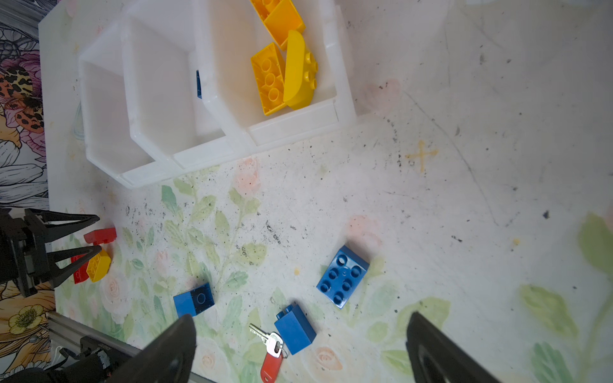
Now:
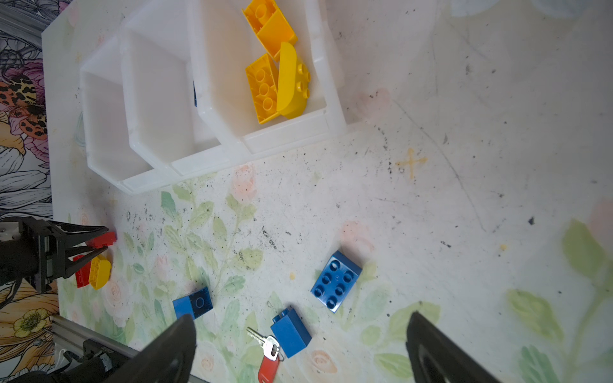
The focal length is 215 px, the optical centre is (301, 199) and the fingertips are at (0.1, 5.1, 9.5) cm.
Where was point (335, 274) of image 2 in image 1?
[343, 270]
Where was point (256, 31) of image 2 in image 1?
[263, 18]
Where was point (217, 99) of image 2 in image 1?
[222, 88]
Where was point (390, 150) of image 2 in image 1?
[400, 143]
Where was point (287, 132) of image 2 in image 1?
[293, 123]
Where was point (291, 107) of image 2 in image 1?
[297, 98]
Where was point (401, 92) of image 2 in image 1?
[411, 83]
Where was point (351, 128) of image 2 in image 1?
[360, 120]
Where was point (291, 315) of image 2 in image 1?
[295, 311]
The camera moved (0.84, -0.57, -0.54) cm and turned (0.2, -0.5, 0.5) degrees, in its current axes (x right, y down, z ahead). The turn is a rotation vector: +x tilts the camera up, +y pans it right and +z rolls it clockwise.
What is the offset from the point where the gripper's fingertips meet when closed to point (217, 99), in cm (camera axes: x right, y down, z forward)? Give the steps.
In image 1: (222, 88)
Lens distortion: small, but non-square pixels can throw off triangulation
Estimated depth ≈ 20.4 cm
Right of the camera ≈ -8.0 cm
Down from the camera ≈ -8.9 cm
Offset = (right, down, depth) − fingertips = (-8.0, -8.9, 20.4) − (0.1, 5.1, 9.5) = (-8.1, -14.0, 10.9) cm
Would the fingertips close on that exact spot? no
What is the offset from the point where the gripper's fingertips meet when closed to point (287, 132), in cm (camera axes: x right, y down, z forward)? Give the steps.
In image 1: (293, 123)
Lens distortion: small
Without the rotation = (293, 123) rotated by (-0.2, 0.5, -0.5) degrees = (294, 124)
Parallax in y = 124 − 132 = -8 px, too small to triangulate
Estimated depth ≈ 21.0 cm
Right of the camera ≈ -1.3 cm
Down from the camera ≈ -6.2 cm
Offset = (right, down, depth) − fingertips = (-1.3, -6.2, 21.0) − (0.1, 5.1, 9.5) = (-1.4, -11.3, 11.5) cm
Would the fingertips close on that exact spot? no
